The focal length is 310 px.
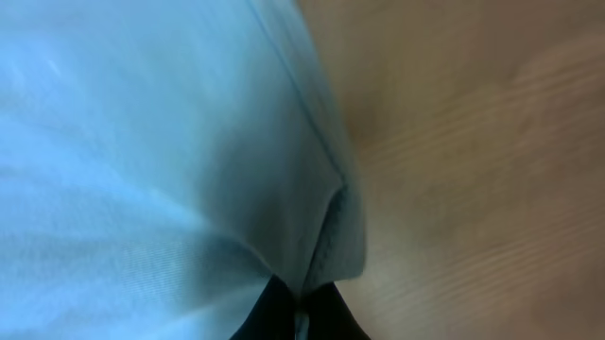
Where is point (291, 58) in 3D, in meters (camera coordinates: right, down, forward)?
(-0.008, -0.107, 0.297)

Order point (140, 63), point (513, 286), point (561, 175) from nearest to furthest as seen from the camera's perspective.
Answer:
point (140, 63) → point (561, 175) → point (513, 286)

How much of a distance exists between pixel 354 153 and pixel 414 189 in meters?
0.075

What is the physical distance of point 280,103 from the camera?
0.990 ft

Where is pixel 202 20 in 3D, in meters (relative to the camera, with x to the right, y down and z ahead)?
(-0.088, -0.135, 0.278)

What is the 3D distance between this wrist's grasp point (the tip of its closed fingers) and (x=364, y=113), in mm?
240

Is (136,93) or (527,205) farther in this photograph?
(527,205)

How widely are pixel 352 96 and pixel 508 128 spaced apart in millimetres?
162

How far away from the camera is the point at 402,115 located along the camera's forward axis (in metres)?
0.307

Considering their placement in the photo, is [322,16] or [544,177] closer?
[322,16]

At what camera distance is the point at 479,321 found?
1.164ft

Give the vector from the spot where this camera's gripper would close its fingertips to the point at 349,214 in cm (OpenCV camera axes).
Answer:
(5.4, 1.5, 23.6)

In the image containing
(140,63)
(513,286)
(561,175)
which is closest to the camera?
(140,63)

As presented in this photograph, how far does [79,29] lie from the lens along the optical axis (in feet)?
0.879

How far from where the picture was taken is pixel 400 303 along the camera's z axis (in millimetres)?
353

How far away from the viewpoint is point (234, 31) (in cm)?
28.4

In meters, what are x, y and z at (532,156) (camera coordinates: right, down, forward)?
(0.240, -0.013, 0.313)

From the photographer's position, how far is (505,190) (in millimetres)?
321

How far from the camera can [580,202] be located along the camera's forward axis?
12.66 inches

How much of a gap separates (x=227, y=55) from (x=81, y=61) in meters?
0.129

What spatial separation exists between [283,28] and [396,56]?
112 millimetres

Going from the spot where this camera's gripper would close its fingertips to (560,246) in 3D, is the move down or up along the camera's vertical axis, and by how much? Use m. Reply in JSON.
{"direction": "down", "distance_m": 0.050}

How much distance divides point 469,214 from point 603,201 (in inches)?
5.47

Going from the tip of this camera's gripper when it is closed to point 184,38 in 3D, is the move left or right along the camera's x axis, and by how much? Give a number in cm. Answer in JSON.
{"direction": "left", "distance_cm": 10.5}

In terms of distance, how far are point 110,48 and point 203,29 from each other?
0.085 m

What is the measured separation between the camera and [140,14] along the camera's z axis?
27.0cm
